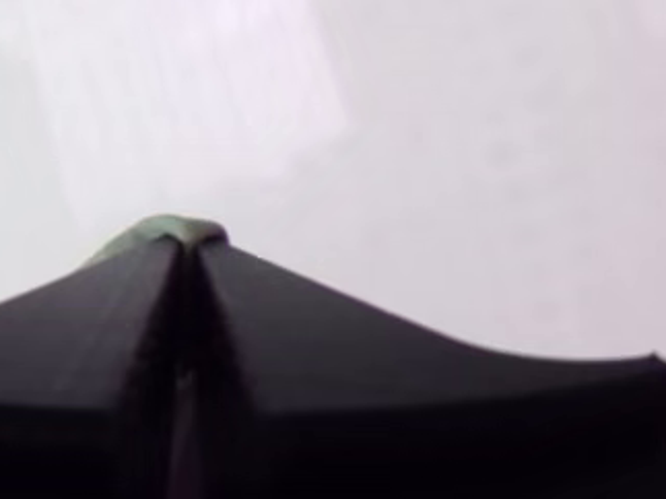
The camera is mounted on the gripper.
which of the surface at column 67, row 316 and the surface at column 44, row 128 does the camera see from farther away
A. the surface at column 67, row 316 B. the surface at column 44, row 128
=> B
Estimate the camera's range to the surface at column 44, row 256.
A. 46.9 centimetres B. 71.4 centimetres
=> B
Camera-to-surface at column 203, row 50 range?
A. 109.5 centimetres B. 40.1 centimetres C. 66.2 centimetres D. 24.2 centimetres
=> C
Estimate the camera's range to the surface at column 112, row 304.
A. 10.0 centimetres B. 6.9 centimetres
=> B
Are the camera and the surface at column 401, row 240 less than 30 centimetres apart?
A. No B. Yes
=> A
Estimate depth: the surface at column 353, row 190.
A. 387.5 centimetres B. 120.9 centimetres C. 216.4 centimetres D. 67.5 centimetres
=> D
